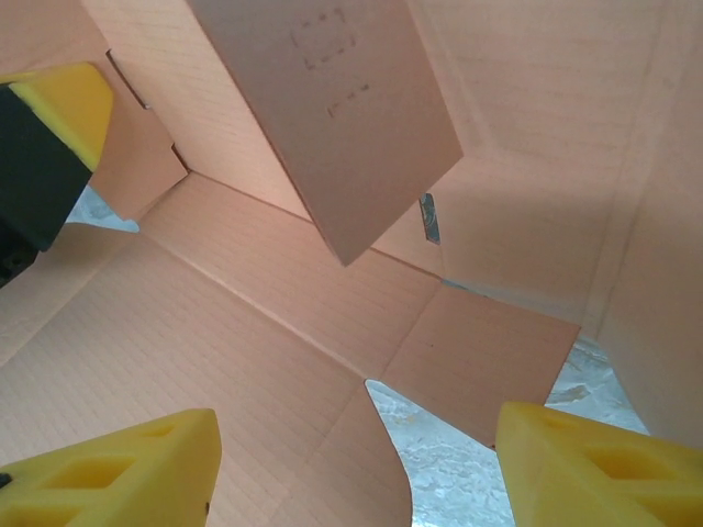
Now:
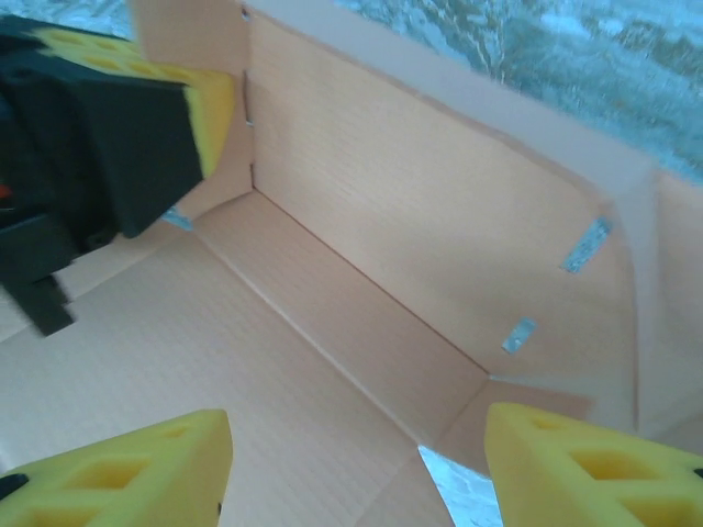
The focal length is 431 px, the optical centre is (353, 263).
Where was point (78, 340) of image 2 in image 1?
[49, 361]
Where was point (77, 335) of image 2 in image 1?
[49, 357]
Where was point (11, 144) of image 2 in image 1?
out of view
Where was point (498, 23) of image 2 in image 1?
out of view
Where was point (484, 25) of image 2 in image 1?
out of view
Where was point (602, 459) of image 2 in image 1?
on the gripper
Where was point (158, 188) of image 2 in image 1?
[47, 196]
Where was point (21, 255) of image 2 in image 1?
out of view
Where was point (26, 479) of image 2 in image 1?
on the gripper
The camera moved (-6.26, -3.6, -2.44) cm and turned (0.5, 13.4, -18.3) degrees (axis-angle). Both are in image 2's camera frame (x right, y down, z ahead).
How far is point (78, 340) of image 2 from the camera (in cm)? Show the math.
Same point in image 1: (49, 361)
Lens distortion: small
With the camera's turn undone = (49, 361) rotated by (-0.5, -13.4, 18.3) degrees = (-157, 246)
Shift in x = -157 - 78 = -235 px
Pixels from centre = -157 - 353 = -510 px
Depth = (focal length · move right - pixels from centre · move ahead) / shift = (431 · (-6.26) - (-510) · (-2.44)) / (-235) = (-2698.06 - 1244.4) / (-235) = -3942.46 / (-235) = 16.8 cm
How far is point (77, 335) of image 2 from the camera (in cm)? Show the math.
Same point in image 1: (49, 357)
Lens distortion: small
With the camera's turn undone = (49, 357) rotated by (-0.5, -13.4, 18.3) degrees = (-155, 241)
Shift in x = -155 - 77 = -232 px
Pixels from centre = -155 - 353 = -508 px
Depth = (focal length · move right - pixels from centre · move ahead) / shift = (431 · (-6.26) - (-508) · (-2.44)) / (-232) = (-2698.06 - 1239.52) / (-232) = -3937.58 / (-232) = 17.0 cm
